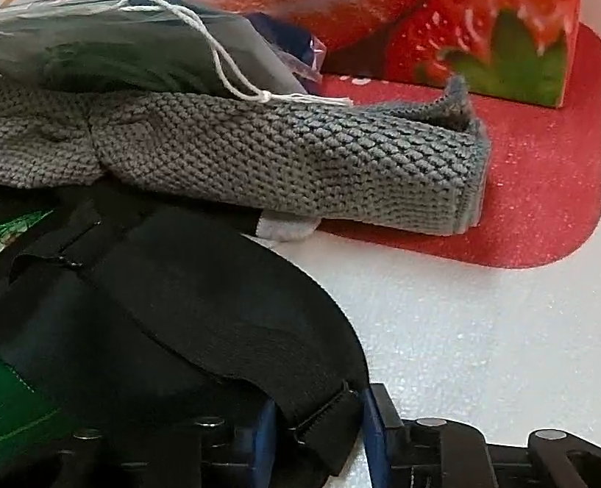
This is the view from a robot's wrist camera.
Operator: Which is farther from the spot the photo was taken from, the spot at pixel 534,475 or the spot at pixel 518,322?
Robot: The spot at pixel 518,322
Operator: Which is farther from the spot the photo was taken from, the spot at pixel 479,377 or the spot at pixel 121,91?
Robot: The spot at pixel 121,91
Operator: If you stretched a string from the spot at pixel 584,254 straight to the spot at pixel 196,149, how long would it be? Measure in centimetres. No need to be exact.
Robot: 15 cm
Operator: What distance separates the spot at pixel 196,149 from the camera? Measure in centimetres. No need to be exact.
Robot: 19 cm
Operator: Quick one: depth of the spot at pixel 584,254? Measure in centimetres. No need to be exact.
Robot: 18 cm
